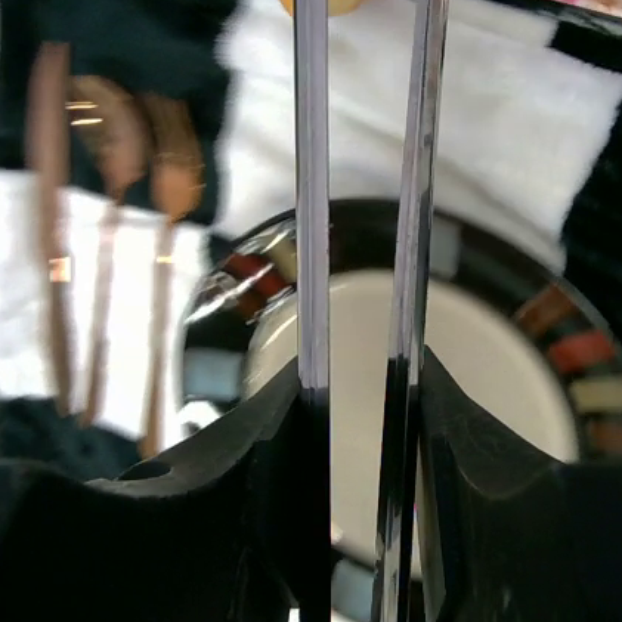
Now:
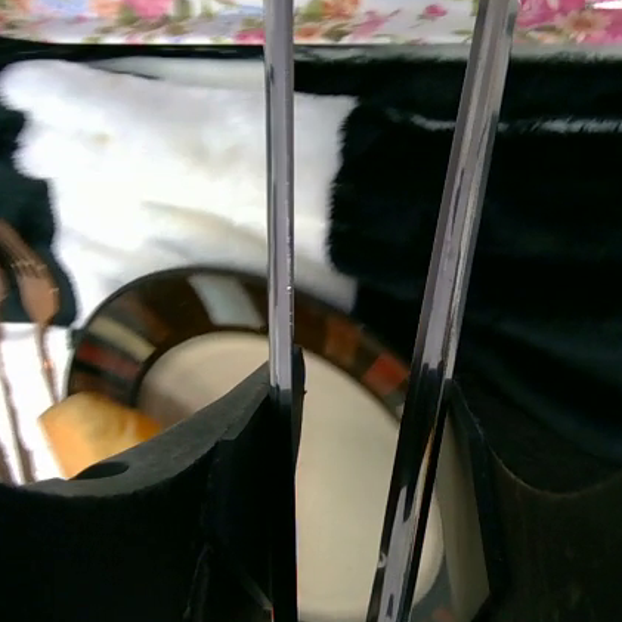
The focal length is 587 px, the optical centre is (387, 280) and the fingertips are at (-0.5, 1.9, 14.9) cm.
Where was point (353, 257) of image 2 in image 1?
[590, 233]
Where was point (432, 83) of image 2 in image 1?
out of view
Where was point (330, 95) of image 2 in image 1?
[608, 69]
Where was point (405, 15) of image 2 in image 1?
out of view
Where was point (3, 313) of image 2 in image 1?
[127, 196]
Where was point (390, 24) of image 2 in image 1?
out of view
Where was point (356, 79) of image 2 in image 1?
out of view
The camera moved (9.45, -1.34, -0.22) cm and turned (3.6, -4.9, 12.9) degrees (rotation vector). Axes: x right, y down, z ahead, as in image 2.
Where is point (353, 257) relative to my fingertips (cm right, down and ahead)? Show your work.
Same point in image 1: (590, 233)
Lens distortion: small
Without the rotation = (590, 233) rotated by (-3.6, 4.9, -12.9) degrees = (634, 218)
Disparity in x = 634 - 353 = 281 px
Pixels from centre = 634 - 387 = 247 px
Depth = (focal length · move right - pixels from centre · move ahead) / disparity = (587 · 9.45 - 247 · (-0.22)) / 281 = (5547.15 - (-54.34)) / 281 = 5601.49 / 281 = 19.9 cm
Right of the camera = (x - centre x) · depth / focal length = (353 - 387) · 19.9 / 587 = -1.2 cm
Down from the camera = (y - centre y) · depth / focal length = (257 - 280) · 19.9 / 587 = -0.8 cm
From the fingertips = (right, down, depth) - fingertips = (-1.2, -0.8, 19.9) - (-0.5, 1.9, 14.9) = (-0.7, -2.7, 5.0) cm
Is that point where the fingertips would close? no
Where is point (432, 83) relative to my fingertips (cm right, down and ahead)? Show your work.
Same point in image 1: out of view, so can't triangulate
Estimated depth ≈ 18.7 cm
Right of the camera = (x - centre x) · depth / focal length = (432 - 387) · 18.7 / 587 = 1.4 cm
Down from the camera = (y - centre y) · depth / focal length = (83 - 280) · 18.7 / 587 = -6.3 cm
From the fingertips = (right, down, depth) - fingertips = (1.4, -6.3, 18.7) - (-0.5, 1.9, 14.9) = (1.9, -8.2, 3.8) cm
Is that point where the fingertips would close? no
